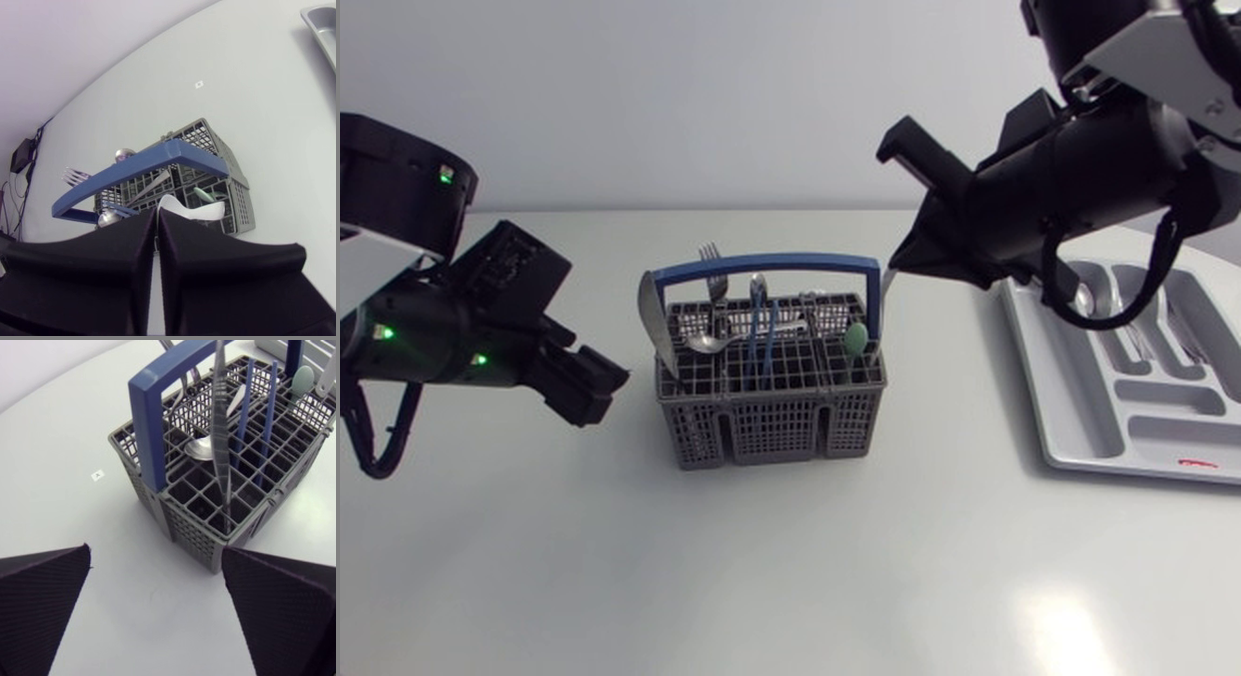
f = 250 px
- How far apart, point to point, are the grey cutlery basket located at (196, 517) and the spot at pixel (133, 561) in centimetres? Reply in plain English.
- That's roughly 14.2 cm.
- How far apart, point to point, are the spot at pixel (100, 635) and the spot at pixel (58, 513) in centimetres? Reply in plain English.
- That's roughly 18.0 cm.
- How far apart, point to point, are the spot at pixel (127, 409) and the spot at pixel (117, 636) in centimetres? Reply in plain English.
- That's roughly 36.2 cm.
- How far apart, point to point, are the spot at pixel (48, 497) and the spot at pixel (92, 625) in centimetres? Reply in plain English.
- That's roughly 20.2 cm.
- In terms of distance to the camera, which is greater: the spot at pixel (133, 561) or the grey cutlery basket located at (196, 517)? Reply in plain English.
- It would be the spot at pixel (133, 561).
